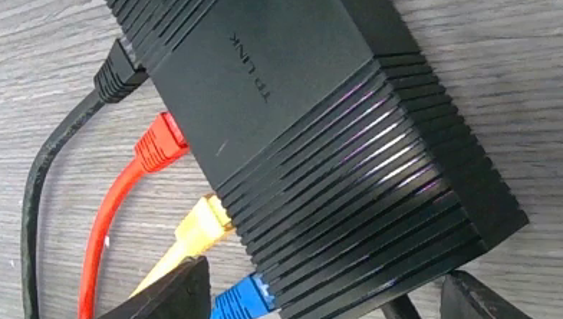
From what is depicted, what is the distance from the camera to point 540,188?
5.79 inches

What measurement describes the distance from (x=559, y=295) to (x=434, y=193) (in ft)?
0.151

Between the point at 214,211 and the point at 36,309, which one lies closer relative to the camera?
the point at 214,211

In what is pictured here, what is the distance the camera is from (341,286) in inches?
6.07

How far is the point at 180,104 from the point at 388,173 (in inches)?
2.65

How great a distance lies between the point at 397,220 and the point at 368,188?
10 millimetres

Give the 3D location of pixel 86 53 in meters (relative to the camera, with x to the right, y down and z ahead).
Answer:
(-0.073, -0.039, 0.245)

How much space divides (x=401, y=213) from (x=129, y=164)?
0.113 meters

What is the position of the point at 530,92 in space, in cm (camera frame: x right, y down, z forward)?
(6.0, -1.6, 14.5)

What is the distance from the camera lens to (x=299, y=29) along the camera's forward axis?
150 millimetres

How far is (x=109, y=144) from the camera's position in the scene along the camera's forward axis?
24.7 centimetres

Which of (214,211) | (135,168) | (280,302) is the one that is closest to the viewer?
(280,302)

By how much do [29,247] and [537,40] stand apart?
9.20 inches

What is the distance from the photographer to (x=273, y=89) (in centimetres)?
15.7

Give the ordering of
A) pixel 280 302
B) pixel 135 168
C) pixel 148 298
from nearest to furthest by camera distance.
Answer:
1. pixel 148 298
2. pixel 280 302
3. pixel 135 168

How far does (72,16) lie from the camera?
24.6cm

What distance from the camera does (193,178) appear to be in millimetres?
221

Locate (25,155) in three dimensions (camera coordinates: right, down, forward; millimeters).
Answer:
(-113, -1, 285)

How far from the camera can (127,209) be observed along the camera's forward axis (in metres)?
0.247

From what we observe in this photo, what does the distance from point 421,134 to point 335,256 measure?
0.039 metres

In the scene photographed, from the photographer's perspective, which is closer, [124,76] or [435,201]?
[435,201]

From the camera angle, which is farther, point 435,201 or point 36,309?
point 36,309

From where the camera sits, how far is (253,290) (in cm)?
18.8
